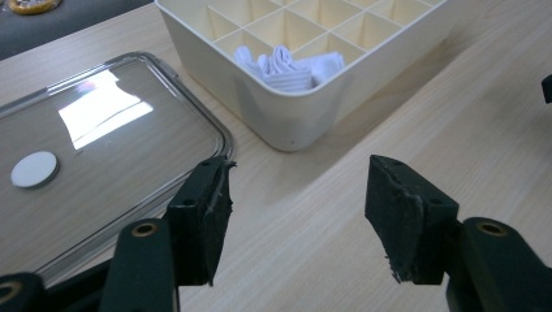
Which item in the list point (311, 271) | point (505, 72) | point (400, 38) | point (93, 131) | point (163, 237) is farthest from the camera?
point (505, 72)

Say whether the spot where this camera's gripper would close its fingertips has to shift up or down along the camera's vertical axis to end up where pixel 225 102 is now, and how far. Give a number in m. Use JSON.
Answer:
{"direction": "up", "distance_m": 0.060}

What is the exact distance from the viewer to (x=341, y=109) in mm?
249

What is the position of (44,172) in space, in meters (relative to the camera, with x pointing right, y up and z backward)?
(-0.198, -0.014, -0.240)

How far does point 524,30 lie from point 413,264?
425mm

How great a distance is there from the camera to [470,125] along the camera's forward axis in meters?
0.27

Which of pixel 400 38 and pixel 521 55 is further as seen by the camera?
pixel 521 55

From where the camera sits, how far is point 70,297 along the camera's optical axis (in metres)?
0.06

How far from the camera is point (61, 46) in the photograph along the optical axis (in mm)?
347

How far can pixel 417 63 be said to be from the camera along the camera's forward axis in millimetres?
315

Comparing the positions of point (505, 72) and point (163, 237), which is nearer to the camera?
point (163, 237)

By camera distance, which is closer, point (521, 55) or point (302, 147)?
point (302, 147)

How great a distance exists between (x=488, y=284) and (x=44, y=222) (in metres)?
0.28

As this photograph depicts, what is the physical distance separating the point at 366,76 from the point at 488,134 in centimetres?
13.2

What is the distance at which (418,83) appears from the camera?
297 millimetres

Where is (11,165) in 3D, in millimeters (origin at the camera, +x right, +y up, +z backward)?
(-233, -8, -247)

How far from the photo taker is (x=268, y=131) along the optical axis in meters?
0.24

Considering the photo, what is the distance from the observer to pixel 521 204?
0.720ft

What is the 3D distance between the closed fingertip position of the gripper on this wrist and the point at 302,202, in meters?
0.12

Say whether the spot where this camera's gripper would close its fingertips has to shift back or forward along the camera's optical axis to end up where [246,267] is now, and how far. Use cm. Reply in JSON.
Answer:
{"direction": "forward", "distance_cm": 8.3}

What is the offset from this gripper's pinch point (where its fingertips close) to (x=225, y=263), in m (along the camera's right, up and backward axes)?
(-0.045, -0.068, -0.085)

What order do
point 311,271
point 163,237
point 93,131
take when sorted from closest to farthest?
point 163,237 → point 311,271 → point 93,131

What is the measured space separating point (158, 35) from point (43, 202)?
23.3cm

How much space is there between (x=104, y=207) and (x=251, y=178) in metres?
0.12

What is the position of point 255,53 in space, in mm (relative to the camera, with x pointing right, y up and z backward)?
(-20, 103, -283)

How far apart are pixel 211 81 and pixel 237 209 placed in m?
0.13

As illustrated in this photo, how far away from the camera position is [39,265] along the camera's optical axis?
199mm
